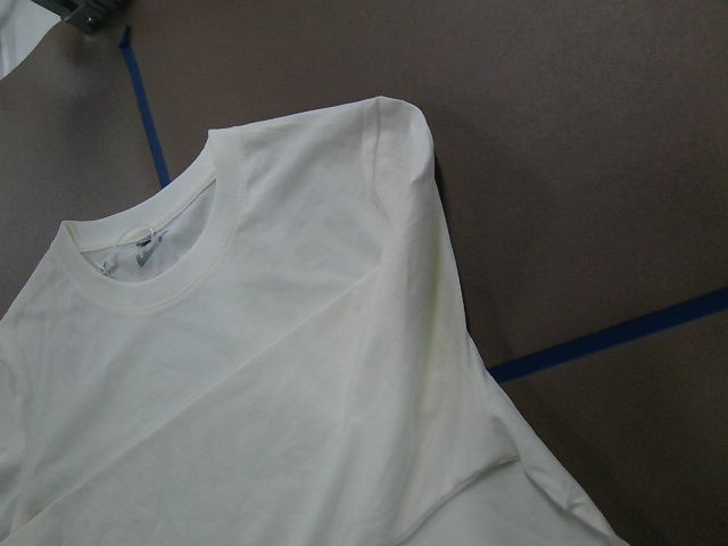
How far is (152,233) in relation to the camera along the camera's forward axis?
404mm

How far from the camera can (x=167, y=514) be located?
381 mm

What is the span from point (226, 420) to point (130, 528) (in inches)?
4.91

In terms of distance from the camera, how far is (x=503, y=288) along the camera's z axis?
11.66 inches

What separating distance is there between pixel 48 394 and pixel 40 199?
169 millimetres

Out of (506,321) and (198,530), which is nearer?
(506,321)

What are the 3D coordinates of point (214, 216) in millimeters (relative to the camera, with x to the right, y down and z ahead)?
(-110, -40, 382)

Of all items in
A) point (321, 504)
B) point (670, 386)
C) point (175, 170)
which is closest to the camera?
point (670, 386)

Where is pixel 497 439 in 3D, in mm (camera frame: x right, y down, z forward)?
(71, 90, 281)

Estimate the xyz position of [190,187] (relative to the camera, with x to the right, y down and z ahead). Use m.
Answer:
(-0.130, -0.063, 0.391)

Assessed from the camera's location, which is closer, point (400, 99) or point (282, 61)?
point (400, 99)

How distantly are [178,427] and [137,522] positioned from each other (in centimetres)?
8.3

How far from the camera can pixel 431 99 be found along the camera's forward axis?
321 millimetres

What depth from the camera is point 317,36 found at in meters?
0.357

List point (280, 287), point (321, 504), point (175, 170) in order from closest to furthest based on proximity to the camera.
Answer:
point (321, 504), point (280, 287), point (175, 170)

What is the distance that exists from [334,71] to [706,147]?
222 millimetres

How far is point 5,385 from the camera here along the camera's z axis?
466 mm

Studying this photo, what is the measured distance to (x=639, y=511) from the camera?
10.29 inches

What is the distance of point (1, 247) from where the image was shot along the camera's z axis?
480 millimetres

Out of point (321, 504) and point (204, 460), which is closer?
point (321, 504)

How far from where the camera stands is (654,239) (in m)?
0.267

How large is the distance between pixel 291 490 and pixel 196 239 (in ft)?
0.618

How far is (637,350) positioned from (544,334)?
0.149 ft
